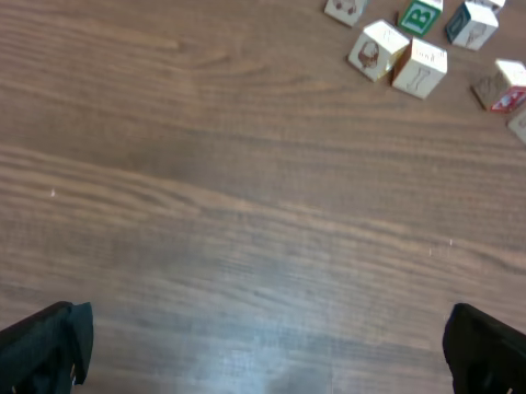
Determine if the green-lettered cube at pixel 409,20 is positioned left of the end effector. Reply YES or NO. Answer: NO
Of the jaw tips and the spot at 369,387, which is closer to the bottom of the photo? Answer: the spot at 369,387
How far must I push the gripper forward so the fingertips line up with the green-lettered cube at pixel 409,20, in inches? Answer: approximately 12.4in
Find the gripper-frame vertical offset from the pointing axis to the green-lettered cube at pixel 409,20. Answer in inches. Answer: 3.0in up
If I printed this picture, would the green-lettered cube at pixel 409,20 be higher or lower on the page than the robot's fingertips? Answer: higher
